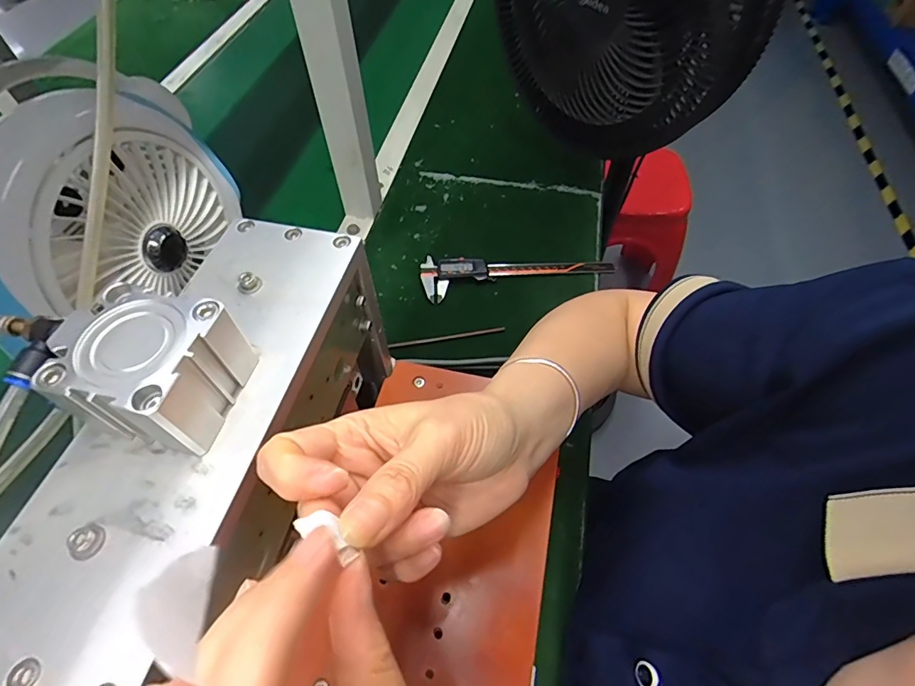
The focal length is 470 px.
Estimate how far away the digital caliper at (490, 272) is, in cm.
57.0
